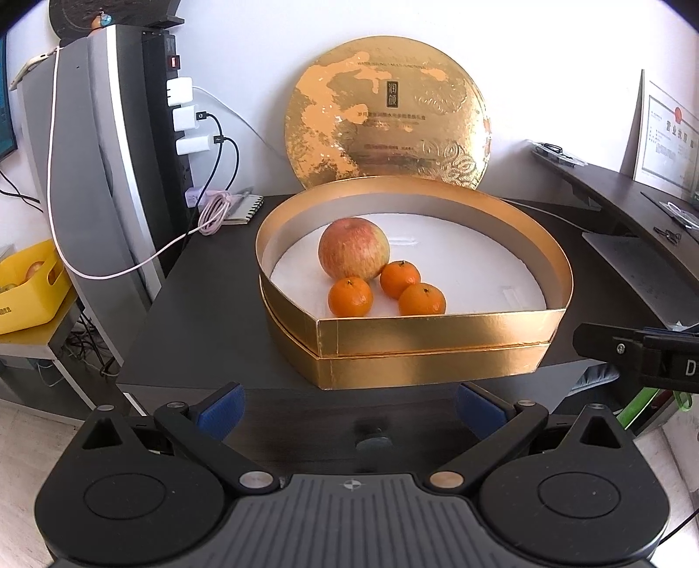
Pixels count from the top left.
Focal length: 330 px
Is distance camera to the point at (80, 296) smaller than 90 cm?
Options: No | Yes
Yes
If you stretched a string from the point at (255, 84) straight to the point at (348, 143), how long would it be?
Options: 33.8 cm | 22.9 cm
22.9 cm
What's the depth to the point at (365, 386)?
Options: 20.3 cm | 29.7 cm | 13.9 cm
29.7 cm
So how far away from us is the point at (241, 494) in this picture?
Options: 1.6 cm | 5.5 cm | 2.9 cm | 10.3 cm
5.5 cm
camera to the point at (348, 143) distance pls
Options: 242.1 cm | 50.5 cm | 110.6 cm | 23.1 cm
50.5 cm
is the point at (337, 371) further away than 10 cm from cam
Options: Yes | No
Yes
